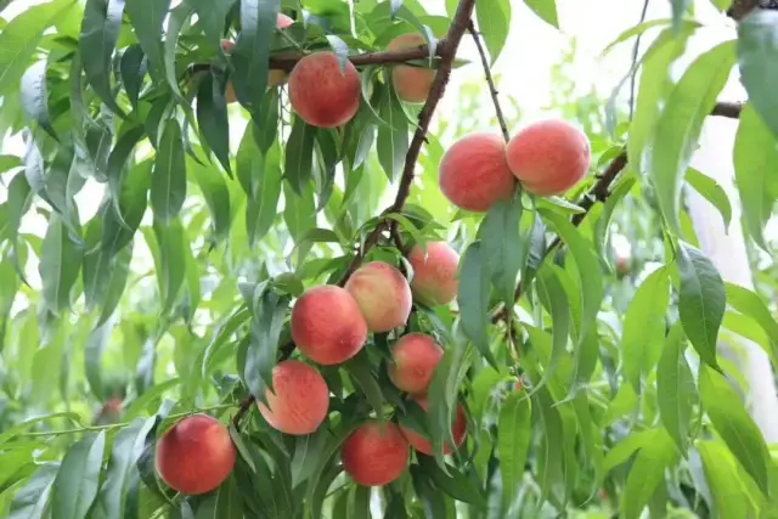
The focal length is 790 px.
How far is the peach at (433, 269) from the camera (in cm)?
60.4
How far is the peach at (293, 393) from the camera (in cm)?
54.0
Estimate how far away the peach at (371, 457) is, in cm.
55.9
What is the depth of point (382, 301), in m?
0.56
